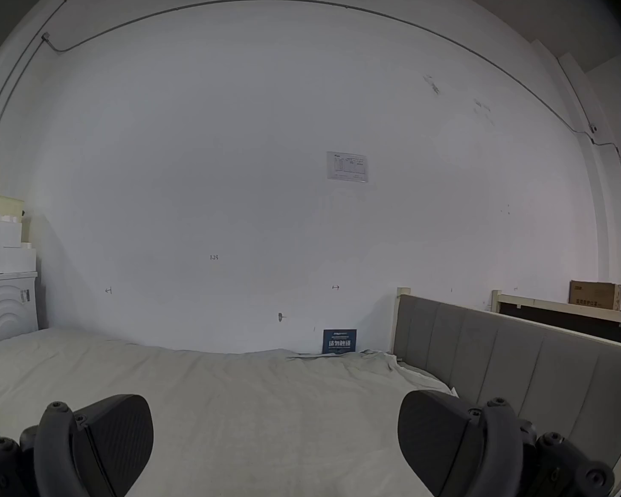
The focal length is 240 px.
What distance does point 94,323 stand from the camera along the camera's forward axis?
0.973 metres

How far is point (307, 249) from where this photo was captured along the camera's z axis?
1.203 meters

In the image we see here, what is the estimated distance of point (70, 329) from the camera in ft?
2.895

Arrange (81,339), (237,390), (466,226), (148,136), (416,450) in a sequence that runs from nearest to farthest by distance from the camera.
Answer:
(416,450), (237,390), (81,339), (148,136), (466,226)

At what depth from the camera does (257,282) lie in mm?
1152

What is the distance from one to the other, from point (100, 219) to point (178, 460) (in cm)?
134.8

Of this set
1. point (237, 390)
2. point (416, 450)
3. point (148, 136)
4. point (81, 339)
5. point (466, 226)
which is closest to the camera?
point (416, 450)

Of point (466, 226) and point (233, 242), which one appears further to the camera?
point (466, 226)

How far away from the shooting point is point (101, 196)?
1.047 metres

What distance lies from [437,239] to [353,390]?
1.013 m

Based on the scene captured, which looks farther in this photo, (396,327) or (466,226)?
(466,226)

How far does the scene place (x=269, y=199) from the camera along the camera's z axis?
3.920 feet

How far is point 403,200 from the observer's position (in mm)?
1310

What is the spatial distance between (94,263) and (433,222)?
6.534 feet

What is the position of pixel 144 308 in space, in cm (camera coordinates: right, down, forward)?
(-87.0, 30.0, 104.2)

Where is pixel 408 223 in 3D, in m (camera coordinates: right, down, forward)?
(0.550, -0.147, 1.303)

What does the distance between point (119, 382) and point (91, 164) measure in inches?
52.87

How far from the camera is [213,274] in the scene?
1.121 meters

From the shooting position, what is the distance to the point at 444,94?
1.460m

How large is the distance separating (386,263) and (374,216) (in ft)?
0.835

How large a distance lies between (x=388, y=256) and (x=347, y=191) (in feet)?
1.328

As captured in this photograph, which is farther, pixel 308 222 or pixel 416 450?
pixel 308 222

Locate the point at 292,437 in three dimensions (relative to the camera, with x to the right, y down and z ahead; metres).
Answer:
(-0.029, 0.447, 0.457)
